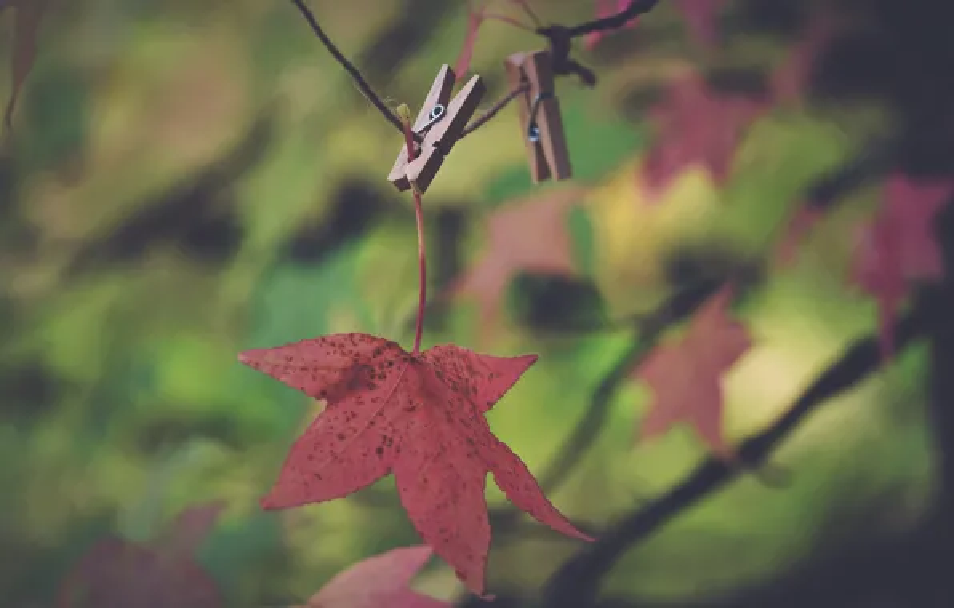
Give me the width of the wooden clothespin at column 540, row 116, please. -> 0.011 m.
How far does the red maple leaf at column 407, row 436 extend at its longest? -> 0.101 m.
Tell me how far it is between the red maple leaf at column 407, row 436 and the wooden clothespin at column 540, row 116. -> 0.093 m.
Which item takes up more length in the real world, the wooden clothespin at column 540, row 116 or the leaf stem at column 421, row 236? -> The leaf stem.
